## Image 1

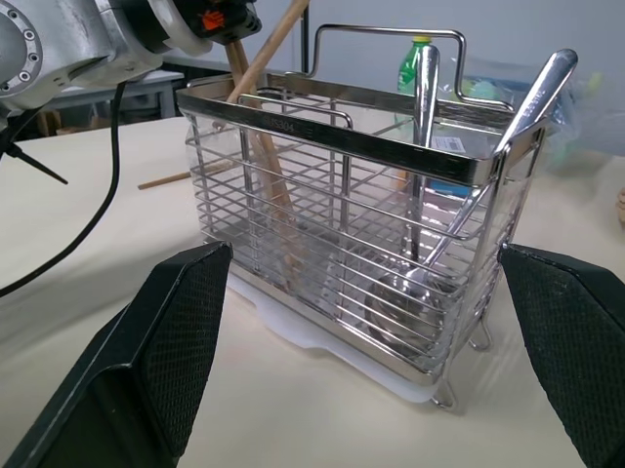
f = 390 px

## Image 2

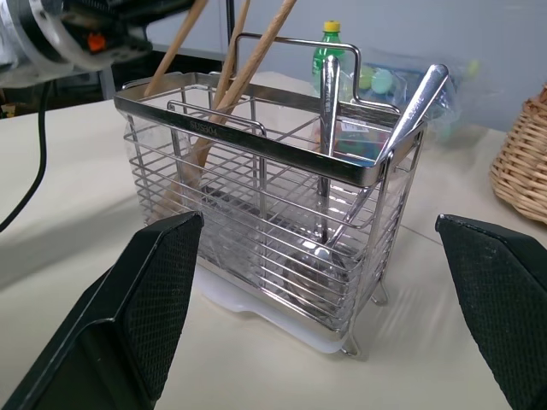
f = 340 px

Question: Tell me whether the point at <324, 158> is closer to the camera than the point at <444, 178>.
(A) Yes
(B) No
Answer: (A) Yes

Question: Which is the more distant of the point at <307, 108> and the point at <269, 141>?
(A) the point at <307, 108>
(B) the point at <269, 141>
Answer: (A) the point at <307, 108>

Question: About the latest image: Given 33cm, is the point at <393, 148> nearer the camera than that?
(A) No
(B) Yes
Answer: (B) Yes

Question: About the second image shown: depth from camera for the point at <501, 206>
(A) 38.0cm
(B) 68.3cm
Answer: (A) 38.0cm

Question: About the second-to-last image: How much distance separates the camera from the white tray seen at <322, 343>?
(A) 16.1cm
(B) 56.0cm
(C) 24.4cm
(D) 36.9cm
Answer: (C) 24.4cm

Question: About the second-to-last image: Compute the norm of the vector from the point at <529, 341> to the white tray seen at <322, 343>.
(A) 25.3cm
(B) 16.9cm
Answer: (B) 16.9cm

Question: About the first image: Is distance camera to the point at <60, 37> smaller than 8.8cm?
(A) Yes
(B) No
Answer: (B) No

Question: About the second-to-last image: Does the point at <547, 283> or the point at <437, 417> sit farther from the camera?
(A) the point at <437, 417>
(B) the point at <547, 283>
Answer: (A) the point at <437, 417>

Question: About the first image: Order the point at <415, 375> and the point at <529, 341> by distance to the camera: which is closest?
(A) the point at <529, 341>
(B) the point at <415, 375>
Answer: (A) the point at <529, 341>

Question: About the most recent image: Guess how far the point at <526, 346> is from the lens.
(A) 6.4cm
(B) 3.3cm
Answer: (A) 6.4cm

